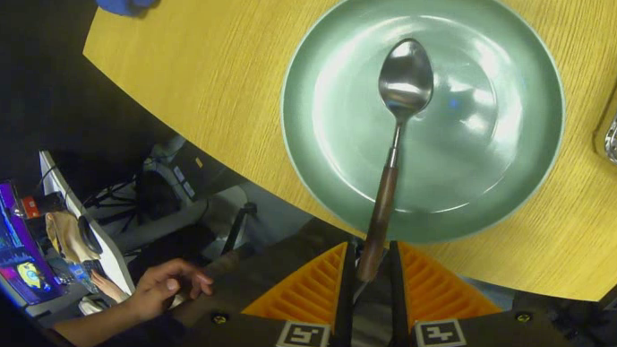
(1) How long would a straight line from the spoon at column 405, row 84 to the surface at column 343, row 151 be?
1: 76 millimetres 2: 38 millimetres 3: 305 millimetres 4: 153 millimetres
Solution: 1
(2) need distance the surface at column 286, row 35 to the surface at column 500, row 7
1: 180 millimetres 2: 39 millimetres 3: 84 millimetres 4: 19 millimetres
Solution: 1
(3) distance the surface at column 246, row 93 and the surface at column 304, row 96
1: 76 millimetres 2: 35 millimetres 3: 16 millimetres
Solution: 1
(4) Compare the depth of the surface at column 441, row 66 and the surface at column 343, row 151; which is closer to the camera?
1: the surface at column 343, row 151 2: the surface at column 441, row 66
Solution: 2
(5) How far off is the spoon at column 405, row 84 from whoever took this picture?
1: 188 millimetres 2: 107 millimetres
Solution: 1
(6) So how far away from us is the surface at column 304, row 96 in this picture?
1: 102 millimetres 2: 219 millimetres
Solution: 2
